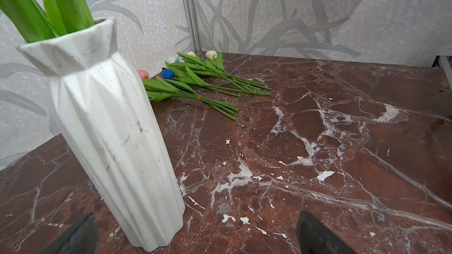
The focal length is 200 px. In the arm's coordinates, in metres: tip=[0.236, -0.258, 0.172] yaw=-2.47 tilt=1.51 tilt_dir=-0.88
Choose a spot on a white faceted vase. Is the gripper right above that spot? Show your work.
White faceted vase: pixel (101, 111)
Spot straight below the gripper: below the image
Gap right in the image ≈ -0.070 m
Gap up in the image ≈ 0.080 m
Image right, in the arm's axes = (cos(yaw), sin(yaw)) = (cos(-2.47), sin(-2.47)) = (-0.783, -0.622)
Image up, in the arm's axes = (-sin(yaw), cos(yaw)) = (0.622, -0.783)
Move = gap right × image right + gap up × image up = -0.070 × (-0.783, -0.622) + 0.080 × (0.622, -0.783) = (0.105, -0.019) m
New position = tip + move = (0.236, -0.258) + (0.105, -0.019) = (0.341, -0.277) m
Length of the move = √(0.105² + (-0.019)²) = 0.107 m
Lined up (within 0.02 m)? 0.107 ≥ 0.02, so no
